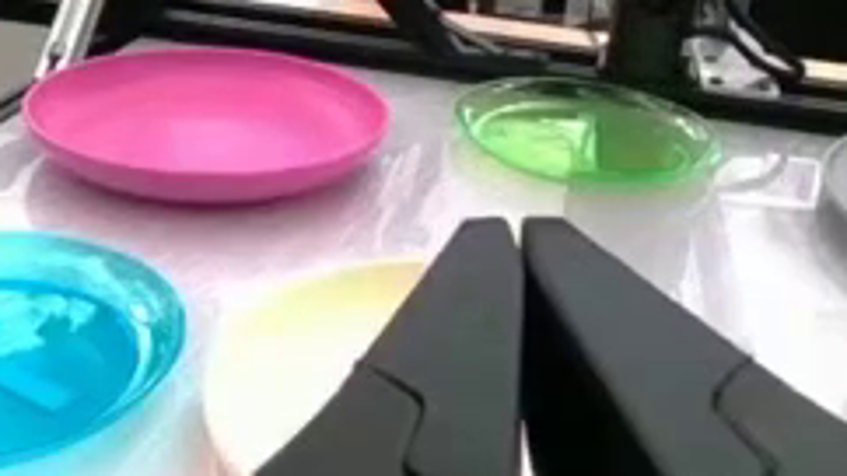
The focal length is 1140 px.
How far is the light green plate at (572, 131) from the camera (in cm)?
67.5
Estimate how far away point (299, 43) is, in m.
0.814
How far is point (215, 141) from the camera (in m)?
0.644
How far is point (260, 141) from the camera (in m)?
0.649
